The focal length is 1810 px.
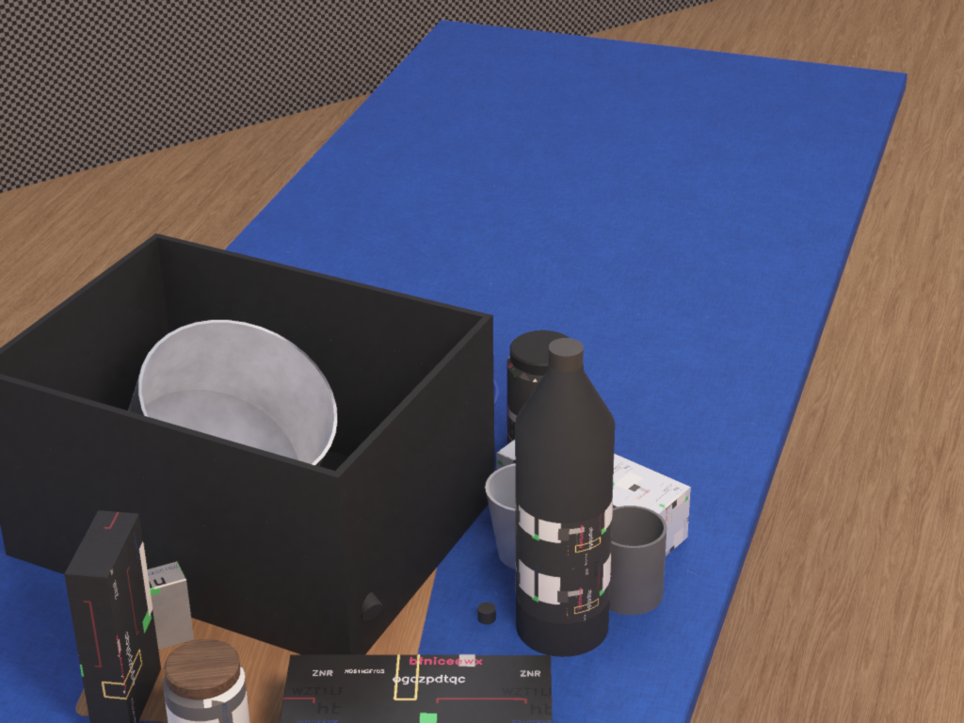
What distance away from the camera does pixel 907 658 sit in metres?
3.066

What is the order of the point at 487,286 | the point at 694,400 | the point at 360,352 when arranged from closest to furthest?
the point at 360,352, the point at 694,400, the point at 487,286

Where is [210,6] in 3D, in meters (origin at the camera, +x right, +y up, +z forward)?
(-0.705, 0.922, 4.685)

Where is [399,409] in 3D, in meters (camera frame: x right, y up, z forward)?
(-0.074, -0.043, 1.631)

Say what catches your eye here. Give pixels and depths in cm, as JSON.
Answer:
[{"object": "mug", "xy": [636, 560], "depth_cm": 168.9}, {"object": "jar", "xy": [205, 683], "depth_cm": 149.4}]

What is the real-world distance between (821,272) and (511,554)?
2.335 feet

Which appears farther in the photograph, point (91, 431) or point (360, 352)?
point (360, 352)

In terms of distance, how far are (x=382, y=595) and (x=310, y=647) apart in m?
0.082

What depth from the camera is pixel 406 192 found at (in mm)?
2482

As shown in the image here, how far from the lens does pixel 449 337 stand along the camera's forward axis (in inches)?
70.80

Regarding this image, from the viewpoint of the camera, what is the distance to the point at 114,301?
186.9 centimetres

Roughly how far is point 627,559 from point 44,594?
0.569 m

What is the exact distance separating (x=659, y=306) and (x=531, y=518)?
2.186 ft

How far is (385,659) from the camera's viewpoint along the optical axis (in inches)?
62.18

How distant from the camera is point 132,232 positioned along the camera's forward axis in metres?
4.405

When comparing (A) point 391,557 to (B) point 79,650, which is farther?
(A) point 391,557

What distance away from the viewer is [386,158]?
2.573 m

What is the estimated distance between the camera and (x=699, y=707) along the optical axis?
2.972 m
